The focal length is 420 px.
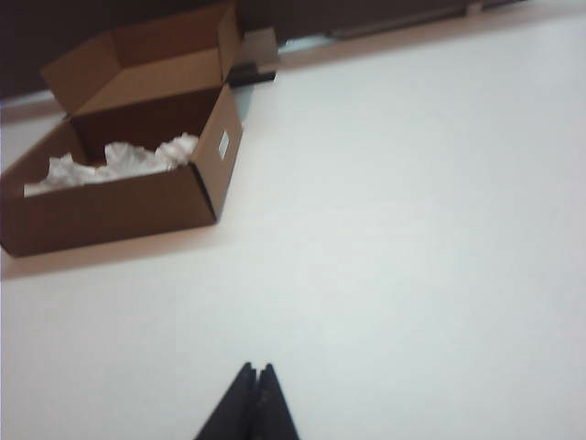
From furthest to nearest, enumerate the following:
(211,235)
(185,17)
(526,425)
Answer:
(185,17), (211,235), (526,425)

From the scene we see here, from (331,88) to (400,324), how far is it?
390mm

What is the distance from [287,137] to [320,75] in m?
0.183

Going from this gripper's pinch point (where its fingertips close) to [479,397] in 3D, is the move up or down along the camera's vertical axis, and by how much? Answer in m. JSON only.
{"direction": "down", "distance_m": 0.048}

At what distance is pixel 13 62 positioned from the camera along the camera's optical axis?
778 mm

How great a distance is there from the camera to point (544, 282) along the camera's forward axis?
0.795 ft

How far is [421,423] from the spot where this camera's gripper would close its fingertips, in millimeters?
133

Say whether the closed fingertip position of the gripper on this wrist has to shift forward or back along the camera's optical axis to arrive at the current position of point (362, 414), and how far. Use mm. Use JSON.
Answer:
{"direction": "forward", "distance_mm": 109}

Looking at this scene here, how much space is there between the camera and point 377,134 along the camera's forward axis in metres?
0.427

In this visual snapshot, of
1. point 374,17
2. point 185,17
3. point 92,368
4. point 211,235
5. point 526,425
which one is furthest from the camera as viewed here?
point 374,17

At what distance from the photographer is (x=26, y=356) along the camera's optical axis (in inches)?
11.20

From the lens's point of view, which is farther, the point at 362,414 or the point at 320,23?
the point at 320,23

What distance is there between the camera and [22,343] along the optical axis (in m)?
0.295

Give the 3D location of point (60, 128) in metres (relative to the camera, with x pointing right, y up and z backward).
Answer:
(-0.273, 0.103, -0.481)

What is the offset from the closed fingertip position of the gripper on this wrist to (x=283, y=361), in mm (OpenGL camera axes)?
(0, -44, -142)

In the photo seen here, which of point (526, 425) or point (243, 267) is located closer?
point (526, 425)

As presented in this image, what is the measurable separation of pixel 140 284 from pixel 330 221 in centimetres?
15.4

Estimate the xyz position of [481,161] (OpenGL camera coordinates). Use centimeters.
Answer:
(15.3, 4.8, -35.0)

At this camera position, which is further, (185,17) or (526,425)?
(185,17)

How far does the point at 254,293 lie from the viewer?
0.285 metres

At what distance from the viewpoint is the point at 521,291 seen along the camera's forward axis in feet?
0.791

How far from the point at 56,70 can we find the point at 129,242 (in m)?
0.272

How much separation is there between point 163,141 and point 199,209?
0.653 ft

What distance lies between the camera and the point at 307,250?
0.308 meters

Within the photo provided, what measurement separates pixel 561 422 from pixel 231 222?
0.262m

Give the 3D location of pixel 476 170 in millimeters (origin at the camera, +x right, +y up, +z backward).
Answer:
(146, 40, -342)

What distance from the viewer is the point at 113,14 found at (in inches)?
27.52
